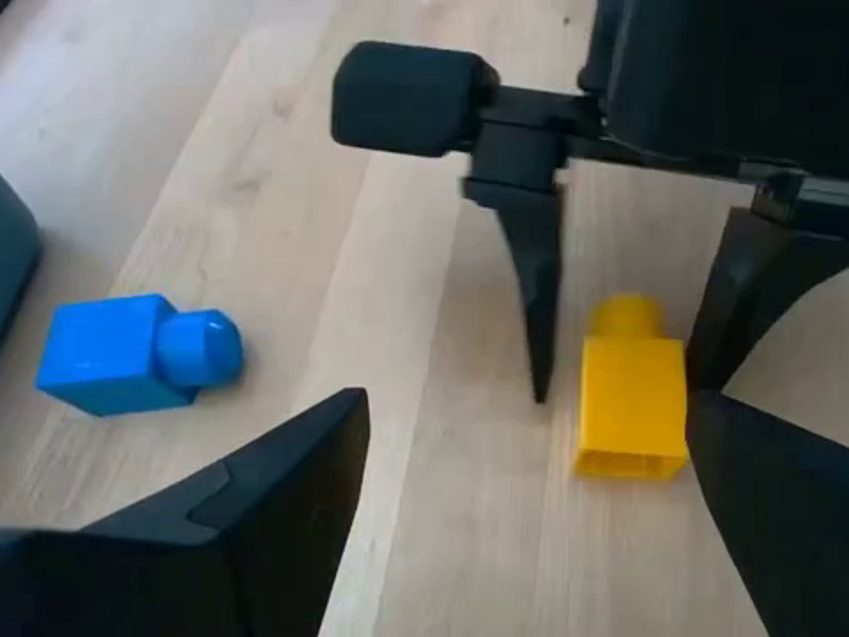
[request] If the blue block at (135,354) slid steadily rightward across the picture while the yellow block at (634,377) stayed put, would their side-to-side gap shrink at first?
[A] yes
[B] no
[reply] A
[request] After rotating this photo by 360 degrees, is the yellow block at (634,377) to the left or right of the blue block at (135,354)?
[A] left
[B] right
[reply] B
